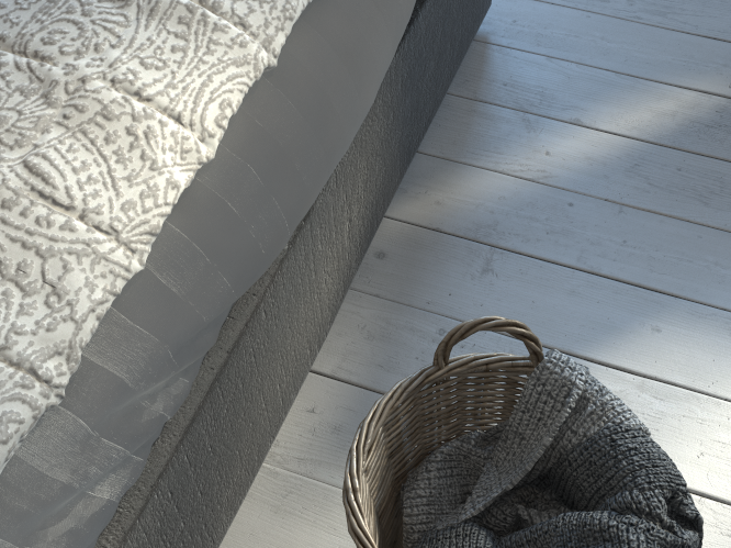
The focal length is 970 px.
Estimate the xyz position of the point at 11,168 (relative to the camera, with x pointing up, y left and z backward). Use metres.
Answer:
(0.09, 0.30, -0.84)

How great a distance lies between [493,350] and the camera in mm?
1418

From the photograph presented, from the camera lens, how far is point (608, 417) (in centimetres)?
101

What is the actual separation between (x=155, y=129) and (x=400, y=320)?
64cm

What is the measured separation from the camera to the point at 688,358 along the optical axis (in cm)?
140

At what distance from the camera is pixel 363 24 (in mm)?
1149

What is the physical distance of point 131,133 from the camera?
89 centimetres

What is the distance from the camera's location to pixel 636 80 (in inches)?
69.8

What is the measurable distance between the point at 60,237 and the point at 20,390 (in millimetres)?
137

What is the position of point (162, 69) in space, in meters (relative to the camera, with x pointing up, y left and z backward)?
(0.19, 0.19, -0.94)

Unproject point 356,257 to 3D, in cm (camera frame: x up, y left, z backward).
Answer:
(2, 1, -144)

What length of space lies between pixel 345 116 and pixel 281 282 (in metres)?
0.21

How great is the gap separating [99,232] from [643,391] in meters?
0.84

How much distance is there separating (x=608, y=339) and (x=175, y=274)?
0.75 metres

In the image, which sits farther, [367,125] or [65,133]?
[367,125]

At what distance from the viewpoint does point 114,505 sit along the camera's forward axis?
34.3 inches

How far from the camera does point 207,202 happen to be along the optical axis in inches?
37.0

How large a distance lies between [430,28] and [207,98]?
0.64m

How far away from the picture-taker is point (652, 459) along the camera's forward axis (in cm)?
96

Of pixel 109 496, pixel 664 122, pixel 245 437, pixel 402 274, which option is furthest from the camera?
pixel 664 122

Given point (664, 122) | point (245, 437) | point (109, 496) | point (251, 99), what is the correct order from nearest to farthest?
point (109, 496), point (251, 99), point (245, 437), point (664, 122)

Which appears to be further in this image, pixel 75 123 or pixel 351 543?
pixel 351 543

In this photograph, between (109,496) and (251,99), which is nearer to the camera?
(109,496)
